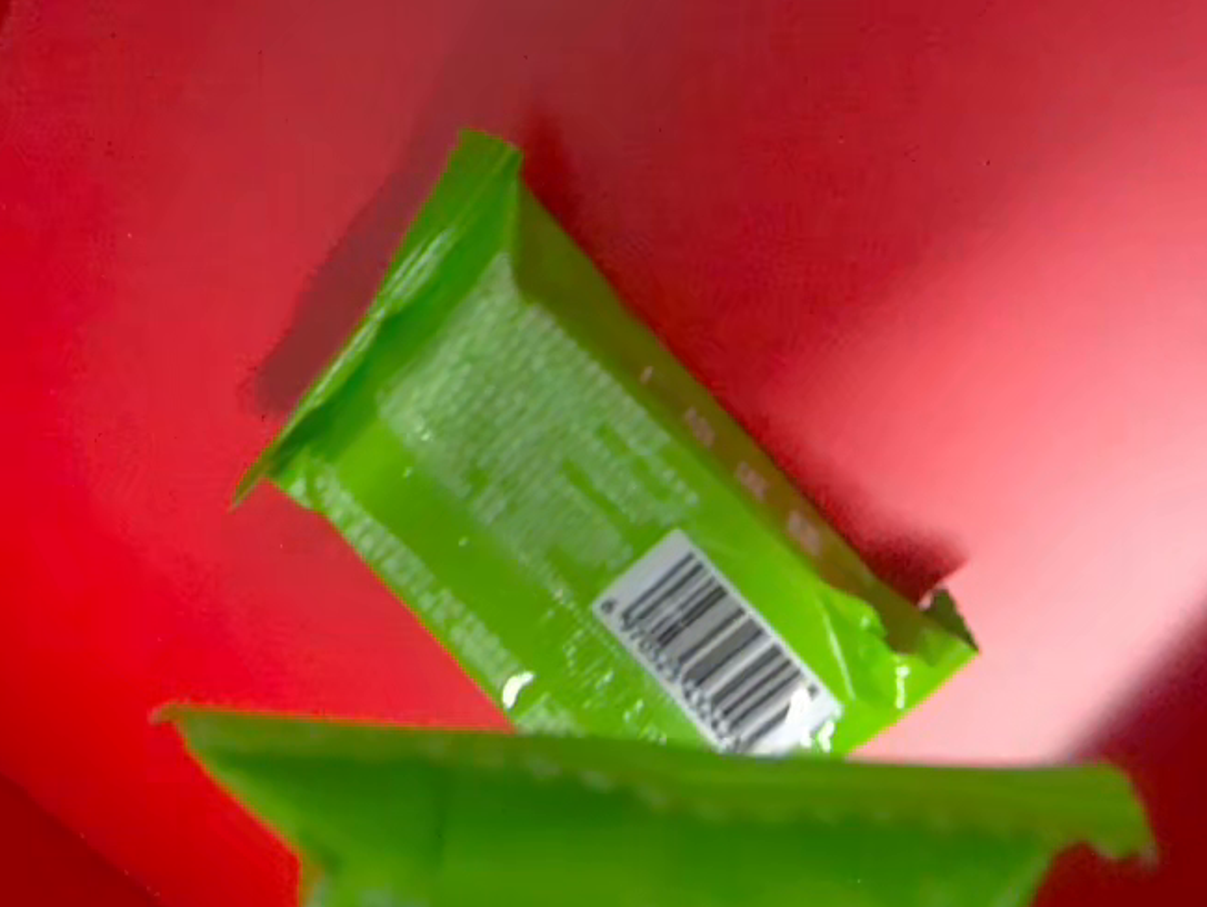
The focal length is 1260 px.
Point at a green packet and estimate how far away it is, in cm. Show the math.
Position in the image: (517, 454)
Edges: (453, 652), (714, 399)
Span in pixels = √((714 - 453)² + (652 - 399)²) = 363 px
Physical span ≈ 4.4 cm
Depth = focal length · physical span / span in pixels = 1260 · 4.4 / 363 = 15.3 cm
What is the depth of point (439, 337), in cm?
14.3
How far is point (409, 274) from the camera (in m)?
0.14
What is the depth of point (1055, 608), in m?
0.15
